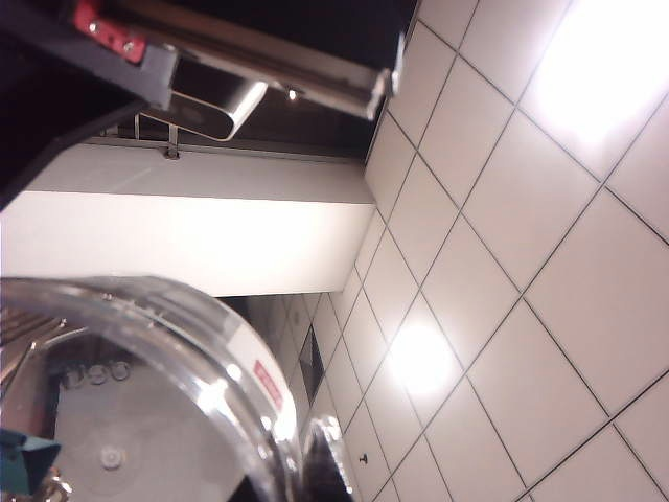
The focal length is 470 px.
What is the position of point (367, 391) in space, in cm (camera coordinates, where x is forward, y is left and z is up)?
(338.2, -19.1, -101.0)

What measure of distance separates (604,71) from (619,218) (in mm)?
523

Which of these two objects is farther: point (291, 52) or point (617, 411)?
point (617, 411)

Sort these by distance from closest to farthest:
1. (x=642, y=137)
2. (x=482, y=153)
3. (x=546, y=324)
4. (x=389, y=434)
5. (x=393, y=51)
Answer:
(x=393, y=51) → (x=642, y=137) → (x=546, y=324) → (x=482, y=153) → (x=389, y=434)

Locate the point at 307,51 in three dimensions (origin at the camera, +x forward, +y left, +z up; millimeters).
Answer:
(83, 6, 35)

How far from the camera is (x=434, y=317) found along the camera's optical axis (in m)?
2.648

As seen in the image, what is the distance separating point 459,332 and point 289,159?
177.6 centimetres

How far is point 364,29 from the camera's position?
8.1cm

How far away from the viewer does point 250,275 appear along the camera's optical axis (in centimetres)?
341.4

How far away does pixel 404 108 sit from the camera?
292.2 cm

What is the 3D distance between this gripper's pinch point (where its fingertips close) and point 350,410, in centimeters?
372.8

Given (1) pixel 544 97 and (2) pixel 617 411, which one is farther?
(1) pixel 544 97

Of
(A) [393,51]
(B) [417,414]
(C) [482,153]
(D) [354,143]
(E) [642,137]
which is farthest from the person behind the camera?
(D) [354,143]

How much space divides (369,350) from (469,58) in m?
1.983

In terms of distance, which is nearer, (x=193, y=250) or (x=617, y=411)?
(x=617, y=411)

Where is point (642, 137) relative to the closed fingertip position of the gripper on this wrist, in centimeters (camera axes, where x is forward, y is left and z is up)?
(146.7, -99.7, 40.4)

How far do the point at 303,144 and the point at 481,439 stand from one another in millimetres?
2312

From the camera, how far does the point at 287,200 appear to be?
311.4cm

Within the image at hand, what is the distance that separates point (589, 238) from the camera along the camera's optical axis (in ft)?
5.760

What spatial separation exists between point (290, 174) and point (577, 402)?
7.412 feet

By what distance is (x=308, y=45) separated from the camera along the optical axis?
83mm

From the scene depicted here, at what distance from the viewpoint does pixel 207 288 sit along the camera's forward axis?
337.4 cm

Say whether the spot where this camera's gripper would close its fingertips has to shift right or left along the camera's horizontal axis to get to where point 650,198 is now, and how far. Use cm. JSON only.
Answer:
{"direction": "right", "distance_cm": 100.7}

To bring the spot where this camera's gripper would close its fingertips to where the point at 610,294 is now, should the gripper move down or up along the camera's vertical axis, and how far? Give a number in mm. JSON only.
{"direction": "down", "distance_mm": 120}

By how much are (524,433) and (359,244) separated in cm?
179.7

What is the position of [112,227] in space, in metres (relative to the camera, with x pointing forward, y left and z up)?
(2.854, 1.363, 0.132)

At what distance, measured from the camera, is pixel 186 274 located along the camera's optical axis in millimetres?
3243
